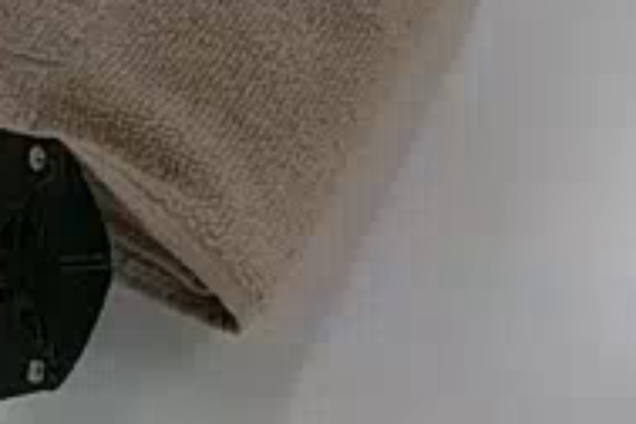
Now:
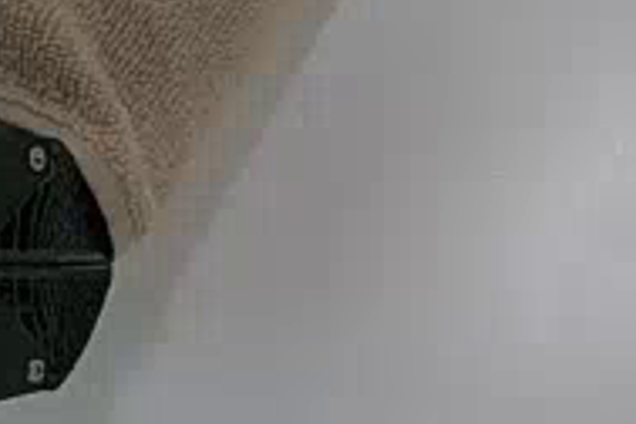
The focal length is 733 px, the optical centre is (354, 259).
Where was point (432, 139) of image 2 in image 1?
[565, 173]
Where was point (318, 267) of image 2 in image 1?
[476, 316]
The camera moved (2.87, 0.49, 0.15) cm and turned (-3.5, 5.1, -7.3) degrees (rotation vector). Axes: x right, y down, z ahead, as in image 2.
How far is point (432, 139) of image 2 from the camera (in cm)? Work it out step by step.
Match in image 1: (565, 173)
Lens distortion: small
With the camera's turn undone = (565, 173) rotated by (3.5, -5.1, 7.3) degrees = (509, 153)
Parallax in x = 509 - 432 = 77 px
Pixels from centre = 509 - 354 = 155 px
Depth = (focal length × move right - pixels from centre × move ahead) / parallax = (733 × 2.87 - 155 × 0.15) / 77 = (2103.71 - 23.25) / 77 = 2080.46 / 77 = 27.0 cm
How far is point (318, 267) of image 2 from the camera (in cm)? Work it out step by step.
Match in image 1: (476, 316)
Lens distortion: small
With the camera's turn undone = (476, 316) rotated by (3.5, -5.1, 7.3) degrees = (404, 282)
Parallax in x = 404 - 318 = 86 px
Pixels from centre = 404 - 354 = 50 px
Depth = (focal length × move right - pixels from centre × move ahead) / parallax = (733 × 2.87 - 50 × 0.15) / 86 = (2103.71 - 7.5) / 86 = 2096.21 / 86 = 24.4 cm
